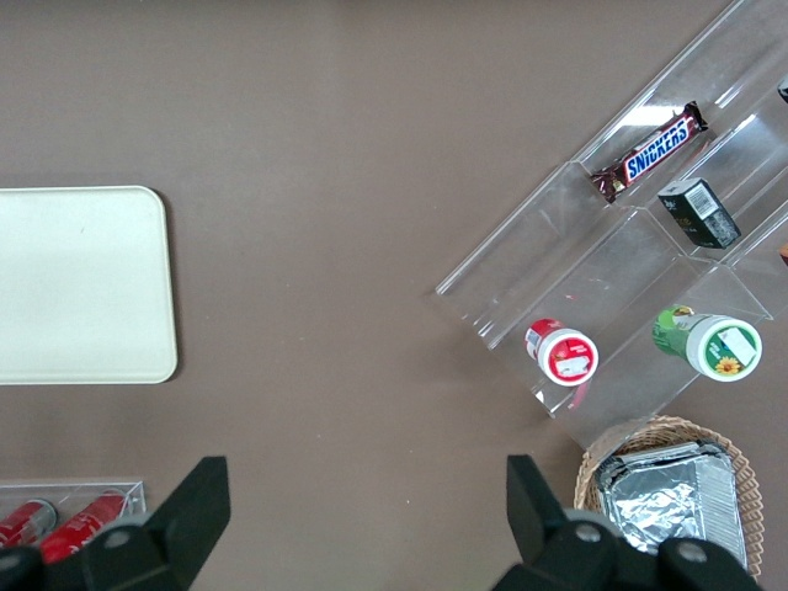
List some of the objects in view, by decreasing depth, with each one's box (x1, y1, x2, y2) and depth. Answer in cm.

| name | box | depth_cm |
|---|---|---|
| clear plastic bin | [437, 163, 627, 347] | 60.4 |
| clear plastic bin | [552, 260, 771, 459] | 59.0 |
| chocolate bar | [591, 102, 708, 203] | 51.7 |
| small black box | [657, 177, 741, 249] | 46.7 |
| red white container | [525, 319, 598, 387] | 42.1 |

